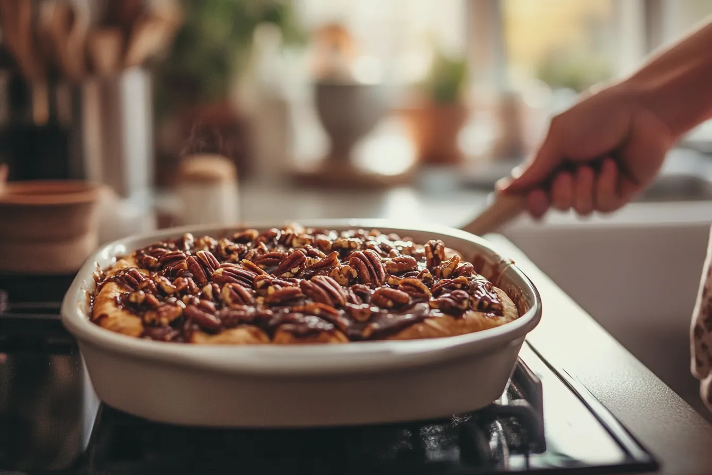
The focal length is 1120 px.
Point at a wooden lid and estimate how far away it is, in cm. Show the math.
Location: (206, 169)
Opposite edges: (178, 169), (236, 169)
Span in pixels = 236 - 178 = 58 px
Actual span ≈ 6.4 cm
Depth = focal length * actual span / span in pixels = 1120 * 6.4 / 58 = 123.6 cm
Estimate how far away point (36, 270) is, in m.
0.940
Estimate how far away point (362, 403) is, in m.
0.604
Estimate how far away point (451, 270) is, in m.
0.741
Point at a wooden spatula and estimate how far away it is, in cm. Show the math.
Location: (496, 213)
Opposite edges: (467, 231), (525, 196)
Span in pixels = sqrt((525 - 467)^2 + (231 - 196)^2) = 68 px
Actual span ≈ 5.6 cm
Depth = focal length * actual span / span in pixels = 1120 * 5.6 / 68 = 92.2 cm
